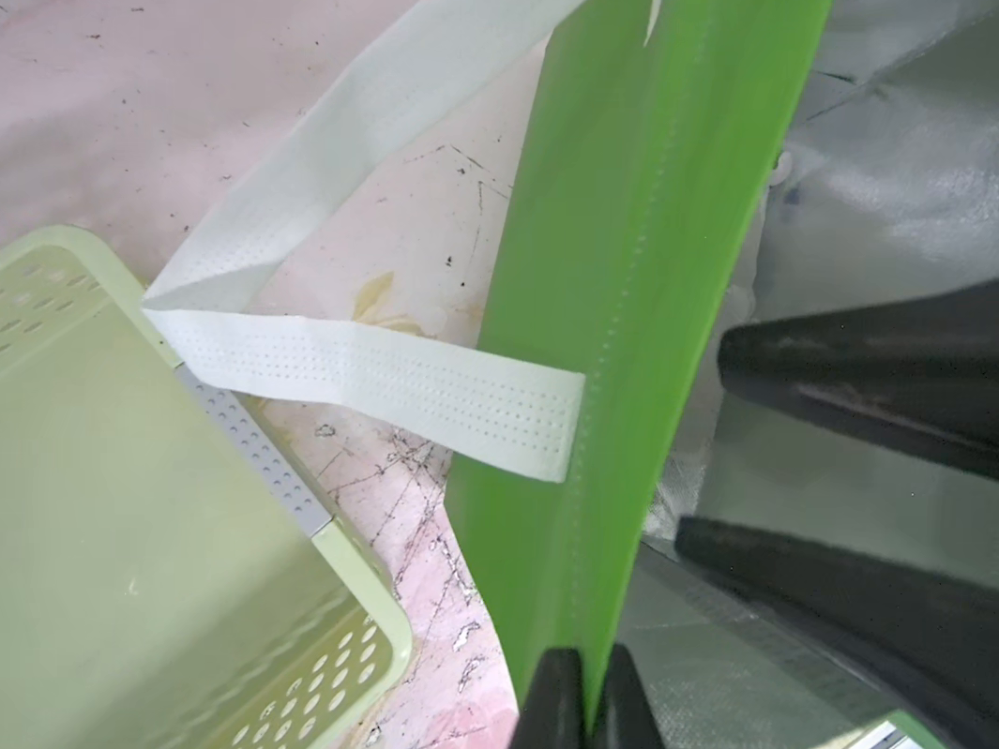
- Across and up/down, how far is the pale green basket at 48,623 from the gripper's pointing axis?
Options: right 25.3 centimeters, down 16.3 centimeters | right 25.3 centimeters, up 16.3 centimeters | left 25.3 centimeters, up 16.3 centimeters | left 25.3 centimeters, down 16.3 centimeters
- left 25.3 centimeters, down 16.3 centimeters
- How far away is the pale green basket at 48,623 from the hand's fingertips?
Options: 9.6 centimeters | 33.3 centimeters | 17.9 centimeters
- 33.3 centimeters
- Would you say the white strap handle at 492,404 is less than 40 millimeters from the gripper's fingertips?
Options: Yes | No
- No
